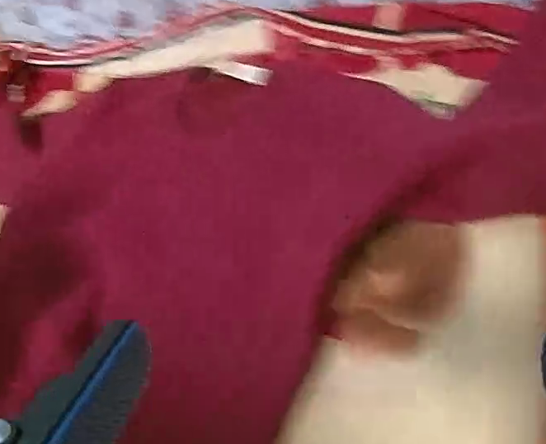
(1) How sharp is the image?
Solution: The image is soft and blurry, especially on the right-hand side.
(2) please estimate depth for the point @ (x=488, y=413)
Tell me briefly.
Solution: Roughly 24cm.
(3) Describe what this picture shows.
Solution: A large piece of maroon cloth is spread over a pale surface, with a blurry brown shape that looks like a hand on the right, patterned red fabric along the top and a dark gripper finger with a blue stripe at the lower left.
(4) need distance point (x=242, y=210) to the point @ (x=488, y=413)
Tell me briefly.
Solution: My estimate is 22cm.
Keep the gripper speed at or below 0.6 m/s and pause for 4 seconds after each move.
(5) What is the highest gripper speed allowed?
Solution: The gripper speed may be at most 0.6 m/s.
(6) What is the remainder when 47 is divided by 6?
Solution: The remainder is 5.
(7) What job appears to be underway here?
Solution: It looks like a piece of cloth or clothing is being handled, perhaps to spread it out or fold it.
